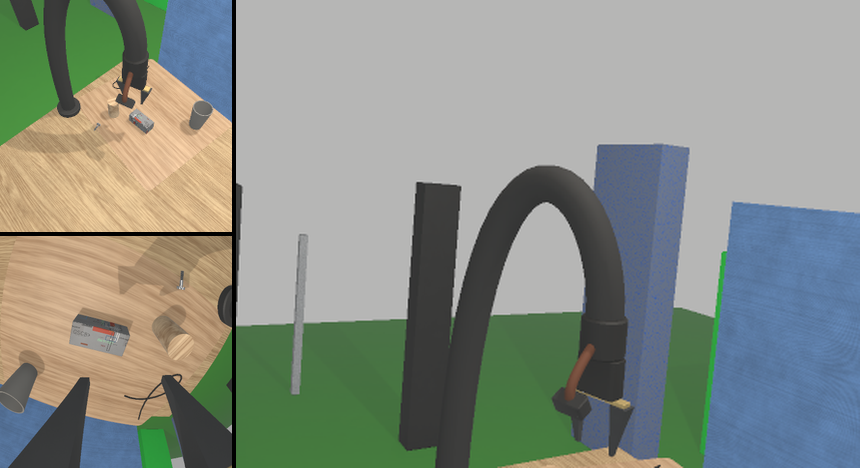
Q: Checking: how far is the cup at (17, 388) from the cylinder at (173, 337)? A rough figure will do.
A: 27 centimeters
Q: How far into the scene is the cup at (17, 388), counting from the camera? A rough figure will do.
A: 20 centimeters
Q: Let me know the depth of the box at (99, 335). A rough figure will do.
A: 20 centimeters
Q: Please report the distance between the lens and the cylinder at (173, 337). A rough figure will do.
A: 16 centimeters
